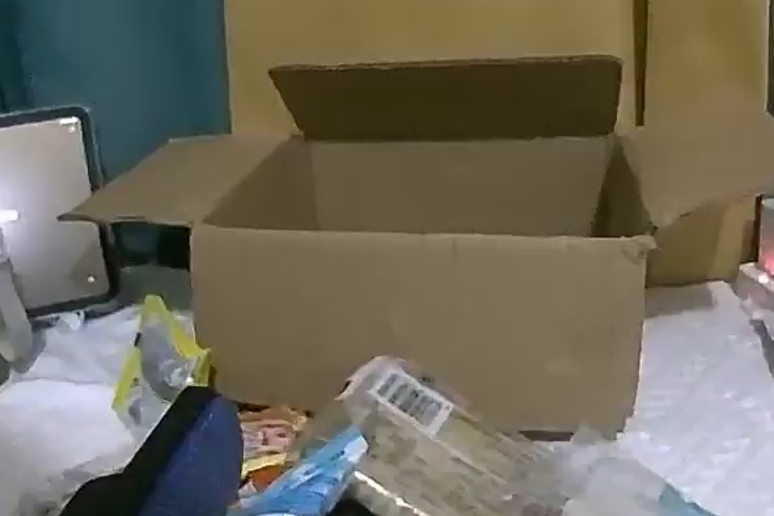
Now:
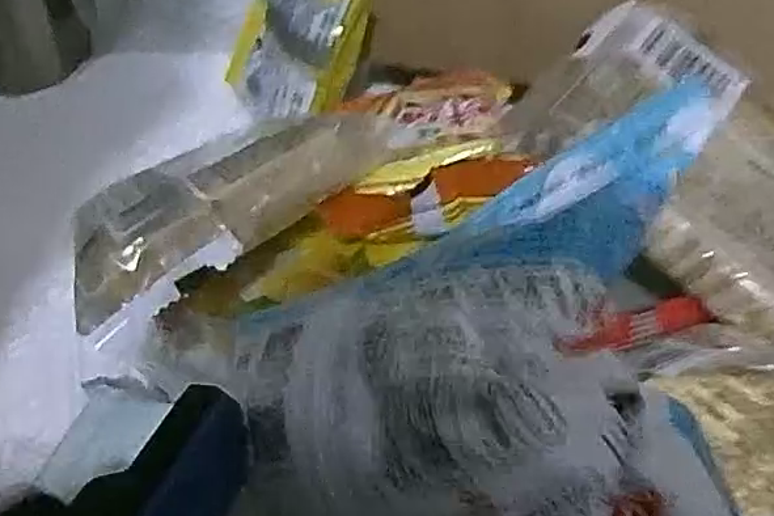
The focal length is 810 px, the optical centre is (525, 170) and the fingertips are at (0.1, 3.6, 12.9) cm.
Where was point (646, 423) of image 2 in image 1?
out of view
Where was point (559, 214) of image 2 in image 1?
[287, 493]
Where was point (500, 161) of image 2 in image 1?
[282, 466]
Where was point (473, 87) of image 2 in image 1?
[279, 419]
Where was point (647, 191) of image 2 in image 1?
[334, 480]
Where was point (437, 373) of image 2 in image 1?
out of view
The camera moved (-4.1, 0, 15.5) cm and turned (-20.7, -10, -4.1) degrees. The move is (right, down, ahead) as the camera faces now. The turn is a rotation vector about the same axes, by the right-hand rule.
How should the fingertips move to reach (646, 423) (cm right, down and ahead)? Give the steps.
Same point in image 1: out of view, so can't triangulate
Depth by eye: about 11.0 cm
Right of the camera: about 1.7 cm
Down from the camera: about 3.6 cm
From the fingertips = (right, down, depth) - fingertips = (1.7, 3.6, 11.0) - (0.1, 3.6, 12.9) = (1.6, 0.0, -1.9) cm
Between the fingers? yes
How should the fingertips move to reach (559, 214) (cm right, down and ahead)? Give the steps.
Same point in image 1: (287, 493)
Lens distortion: too large to triangulate
Depth by eye: about 13.5 cm
Right of the camera = (x - centre x) * depth / focal length = (559 - 525) * 13.5 / 810 = 0.6 cm
Down from the camera = (y - centre y) * depth / focal length = (214 - 170) * 13.5 / 810 = 0.7 cm
From the fingertips = (right, down, depth) - fingertips = (0.6, 0.7, 13.5) - (0.1, 3.6, 12.9) = (0.5, -2.9, 0.6) cm
Between the fingers? no
